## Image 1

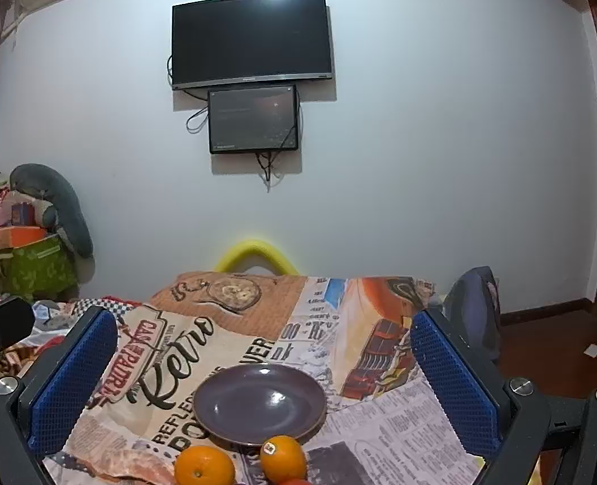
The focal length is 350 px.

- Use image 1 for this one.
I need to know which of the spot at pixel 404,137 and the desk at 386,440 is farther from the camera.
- The spot at pixel 404,137
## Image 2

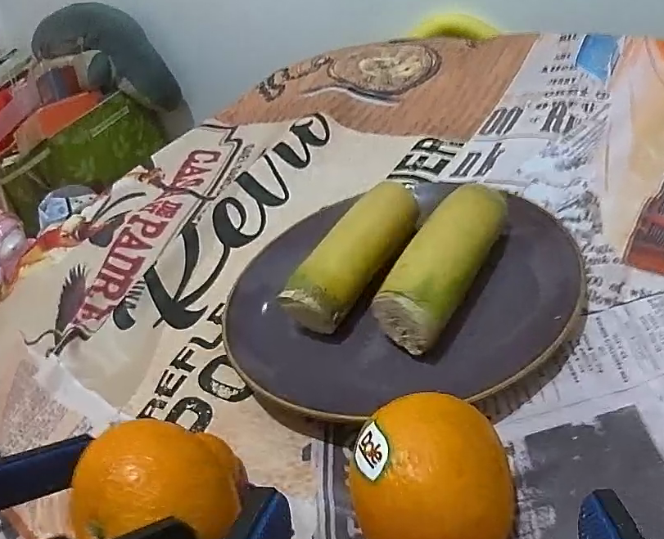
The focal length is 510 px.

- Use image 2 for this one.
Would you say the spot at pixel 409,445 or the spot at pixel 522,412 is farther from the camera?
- The spot at pixel 522,412
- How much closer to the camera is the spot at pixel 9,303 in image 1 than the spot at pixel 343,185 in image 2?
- 0.31 m
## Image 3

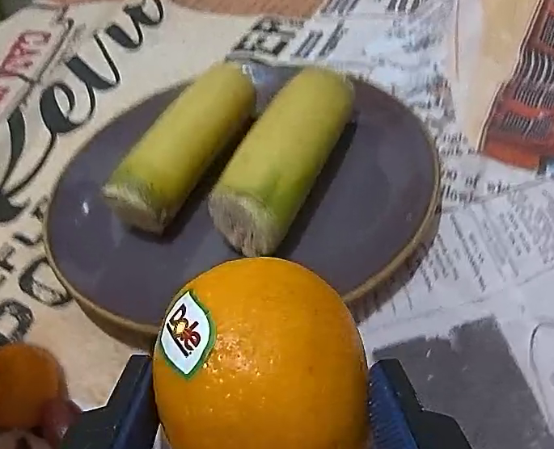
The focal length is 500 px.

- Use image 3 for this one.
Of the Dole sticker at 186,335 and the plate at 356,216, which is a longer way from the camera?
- The plate
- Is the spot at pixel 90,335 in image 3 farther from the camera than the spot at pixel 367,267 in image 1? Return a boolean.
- False
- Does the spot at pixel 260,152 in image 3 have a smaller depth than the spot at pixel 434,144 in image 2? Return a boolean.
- True
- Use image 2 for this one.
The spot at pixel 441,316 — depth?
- 0.22 m
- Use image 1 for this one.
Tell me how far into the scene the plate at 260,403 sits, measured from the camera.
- 0.49 m
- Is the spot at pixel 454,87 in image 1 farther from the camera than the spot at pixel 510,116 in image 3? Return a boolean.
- True
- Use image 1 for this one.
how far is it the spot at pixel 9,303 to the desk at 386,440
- 0.46 m
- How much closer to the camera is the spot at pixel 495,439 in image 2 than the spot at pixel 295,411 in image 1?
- 0.33 m
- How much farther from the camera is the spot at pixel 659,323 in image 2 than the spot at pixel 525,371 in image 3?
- 0.04 m
